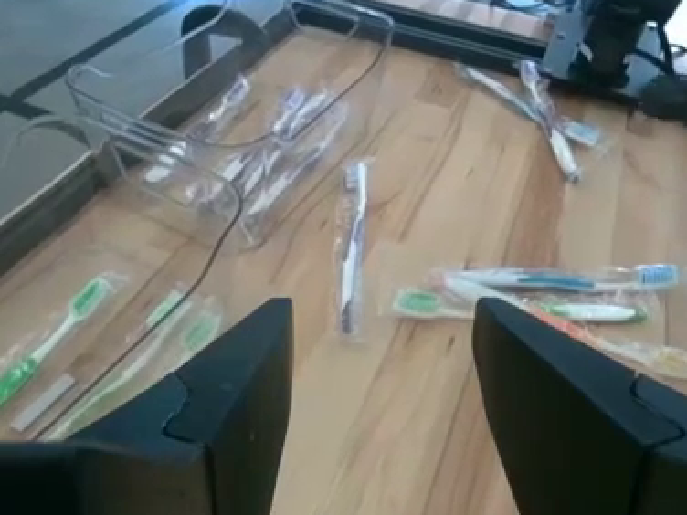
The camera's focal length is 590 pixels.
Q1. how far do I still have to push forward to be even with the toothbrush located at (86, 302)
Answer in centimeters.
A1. About 25.4cm.

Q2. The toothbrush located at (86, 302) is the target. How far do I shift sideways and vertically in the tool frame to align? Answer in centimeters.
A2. Go 18.0cm to the left and 13.1cm down.

